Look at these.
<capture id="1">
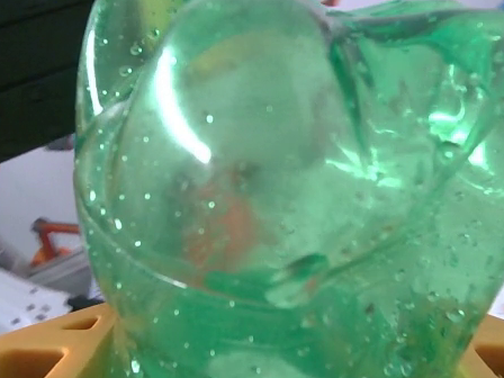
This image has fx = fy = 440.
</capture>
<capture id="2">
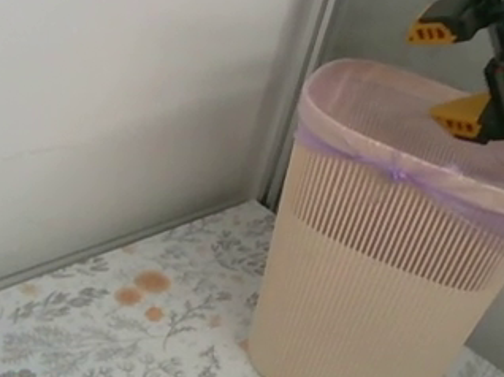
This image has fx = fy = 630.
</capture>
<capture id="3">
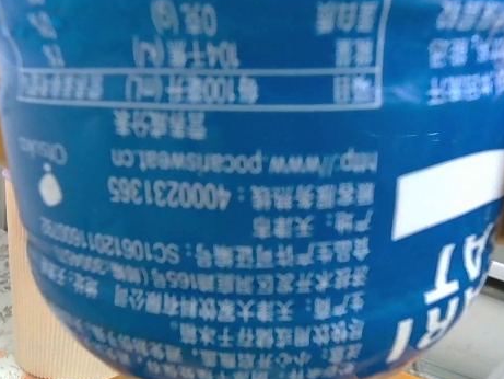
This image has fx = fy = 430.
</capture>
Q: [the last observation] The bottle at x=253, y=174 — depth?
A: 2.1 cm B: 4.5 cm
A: B: 4.5 cm
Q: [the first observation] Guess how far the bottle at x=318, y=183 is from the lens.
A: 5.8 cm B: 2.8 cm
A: A: 5.8 cm
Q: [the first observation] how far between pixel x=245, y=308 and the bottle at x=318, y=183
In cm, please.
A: 1.8 cm
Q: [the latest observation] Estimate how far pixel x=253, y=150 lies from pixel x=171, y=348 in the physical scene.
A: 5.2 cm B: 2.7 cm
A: B: 2.7 cm
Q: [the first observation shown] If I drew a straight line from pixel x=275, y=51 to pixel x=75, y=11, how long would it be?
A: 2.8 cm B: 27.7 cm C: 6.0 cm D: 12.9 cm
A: D: 12.9 cm
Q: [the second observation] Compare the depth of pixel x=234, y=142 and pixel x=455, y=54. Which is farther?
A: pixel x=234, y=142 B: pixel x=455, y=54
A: A: pixel x=234, y=142
